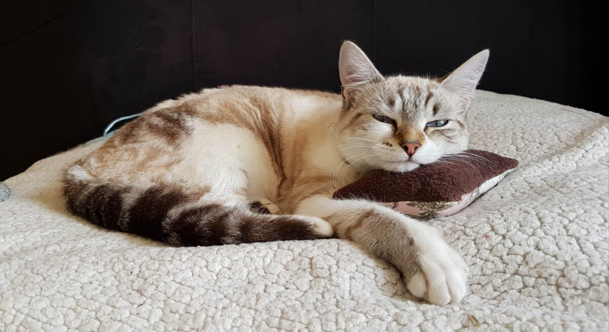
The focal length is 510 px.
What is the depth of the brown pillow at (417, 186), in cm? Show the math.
Endpoints: (335, 197), (515, 159)
Real size ≈ 13.4 cm
Size in the image = sqrt((515 - 335)^2 + (197 - 159)^2) = 184 px
Depth = focal length * real size / size in the image = 510 * 13.4 / 184 = 37.1 cm
